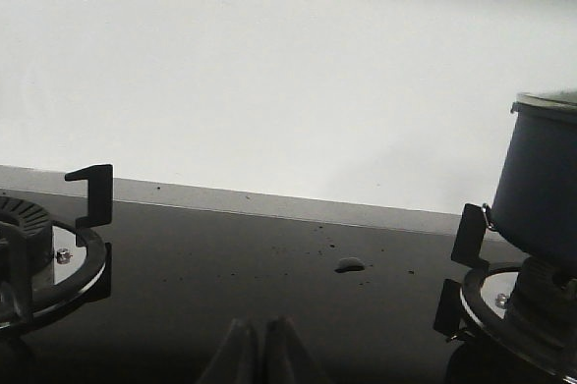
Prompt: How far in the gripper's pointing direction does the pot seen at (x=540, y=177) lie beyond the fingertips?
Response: 17.8 cm

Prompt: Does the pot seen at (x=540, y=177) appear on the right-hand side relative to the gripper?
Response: yes

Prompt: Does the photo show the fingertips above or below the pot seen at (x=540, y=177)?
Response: below

